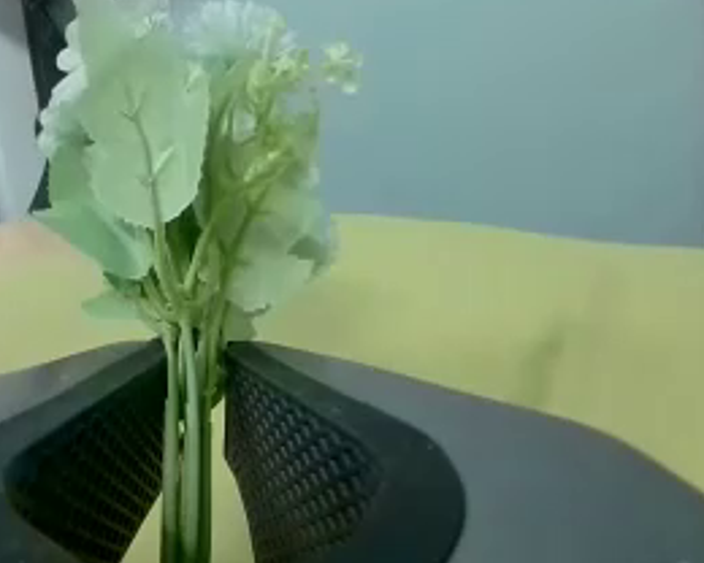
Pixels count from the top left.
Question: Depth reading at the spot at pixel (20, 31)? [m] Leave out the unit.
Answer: 1.392

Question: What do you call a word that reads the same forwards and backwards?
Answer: A palindrome

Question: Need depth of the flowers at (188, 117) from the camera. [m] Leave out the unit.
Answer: 0.085

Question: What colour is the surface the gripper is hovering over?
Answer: Yellow

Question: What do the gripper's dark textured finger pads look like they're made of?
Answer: Black rubber or plastic

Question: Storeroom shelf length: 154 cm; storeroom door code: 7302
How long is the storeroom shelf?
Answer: The storeroom shelf is 154 cm long.

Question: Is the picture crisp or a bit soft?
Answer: A bit soft and hazy

